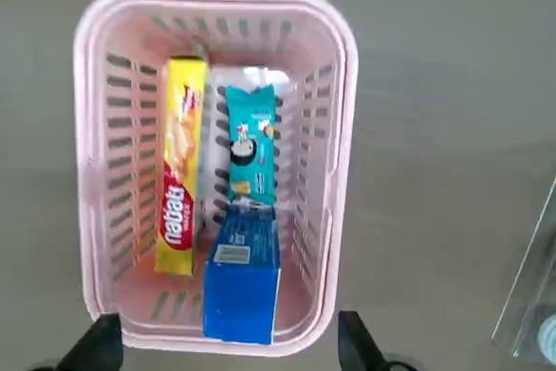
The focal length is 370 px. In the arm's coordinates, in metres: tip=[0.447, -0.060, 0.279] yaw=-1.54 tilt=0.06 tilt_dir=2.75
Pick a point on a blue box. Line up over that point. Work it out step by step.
Blue box: pixel (243, 268)
Going straight down, the gripper lands at: (251, 197)
Error right in the image ≈ -0.002 m
Error up in the image ≈ -0.021 m
Image right, in the arm's axes = (cos(yaw), sin(yaw)) = (cos(-1.54), sin(-1.54)) = (0.031, -1.000)
Image up, in the arm's axes = (-sin(yaw), cos(yaw)) = (1.000, 0.031)
Move = error right × image right + error up × image up = -0.002 × (0.031, -1.000) + (-0.021) × (1.000, 0.031) = (-0.021, 0.001) m
New position = tip + move = (0.447, -0.060) + (-0.021, 0.001) = (0.426, -0.059) m
Distance to move = √((-0.021)² + 0.001²) = 0.021 m
Already lined up (within 0.02 m)? 0.021 ≥ 0.02, so no
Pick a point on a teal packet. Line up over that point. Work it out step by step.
Teal packet: pixel (250, 109)
Going straight down, the gripper lands at: (251, 197)
Error right in the image ≈ 0.000 m
Error up in the image ≈ 0.092 m
Image right, in the arm's axes = (cos(yaw), sin(yaw)) = (cos(-1.54), sin(-1.54)) = (0.031, -1.000)
Image up, in the arm's axes = (-sin(yaw), cos(yaw)) = (1.000, 0.031)
Move = error right × image right + error up × image up = 0.000 × (0.031, -1.000) + 0.092 × (1.000, 0.031) = (0.092, 0.003) m
New position = tip + move = (0.447, -0.060) + (0.092, 0.003) = (0.539, -0.057) m
Distance to move = √(0.092² + 0.003²) = 0.092 m
Already lined up (within 0.02 m)? 0.092 ≥ 0.02, so no
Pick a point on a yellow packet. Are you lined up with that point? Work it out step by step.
Yellow packet: pixel (186, 71)
Going straight down, the gripper lands at: (251, 197)
Error right in the image ≈ -0.052 m
Error up in the image ≈ 0.123 m
Image right, in the arm's axes = (cos(yaw), sin(yaw)) = (cos(-1.54), sin(-1.54)) = (0.031, -1.000)
Image up, in the arm's axes = (-sin(yaw), cos(yaw)) = (1.000, 0.031)
Move = error right × image right + error up × image up = -0.052 × (0.031, -1.000) + 0.123 × (1.000, 0.031) = (0.121, 0.056) m
New position = tip + move = (0.447, -0.060) + (0.121, 0.056) = (0.568, -0.004) m
Distance to move = √(0.121² + 0.056²) = 0.133 m
Lined up (within 0.02 m)? 0.133 ≥ 0.02, so no
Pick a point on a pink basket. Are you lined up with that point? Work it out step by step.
Pink basket: pixel (137, 26)
Going straight down, the gripper lands at: (251, 197)
Error right in the image ≈ -0.085 m
Error up in the image ≈ 0.155 m
Image right, in the arm's axes = (cos(yaw), sin(yaw)) = (cos(-1.54), sin(-1.54)) = (0.031, -1.000)
Image up, in the arm's axes = (-sin(yaw), cos(yaw)) = (1.000, 0.031)
Move = error right × image right + error up × image up = -0.085 × (0.031, -1.000) + 0.155 × (1.000, 0.031) = (0.152, 0.090) m
New position = tip + move = (0.447, -0.060) + (0.152, 0.090) = (0.599, 0.030) m
Distance to move = √(0.152² + 0.090²) = 0.177 m
Lined up (within 0.02 m)? 0.177 ≥ 0.02, so no
